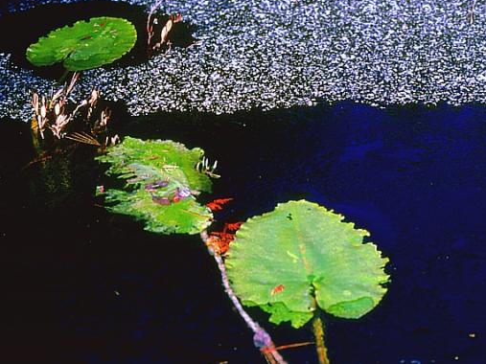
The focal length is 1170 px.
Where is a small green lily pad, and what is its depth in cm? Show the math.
Position in the image: (158, 185)
Edge pixels: (108, 149), (210, 222)
Size in pixels = √((210 - 108)² + (222 - 149)²) = 125 px
Physical size ≈ 19.0 cm
Depth = focal length × physical size / size in pixels = 1170 × 19.0 / 125 = 177.8 cm
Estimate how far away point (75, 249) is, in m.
1.682
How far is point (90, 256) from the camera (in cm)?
167.4
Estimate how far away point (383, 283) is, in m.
1.632
